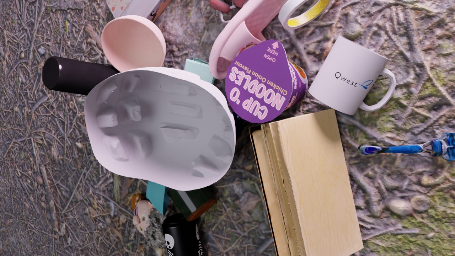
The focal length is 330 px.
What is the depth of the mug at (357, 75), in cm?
51.9
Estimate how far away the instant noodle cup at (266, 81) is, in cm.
56.8
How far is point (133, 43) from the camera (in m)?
0.726
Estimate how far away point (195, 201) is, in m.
0.710
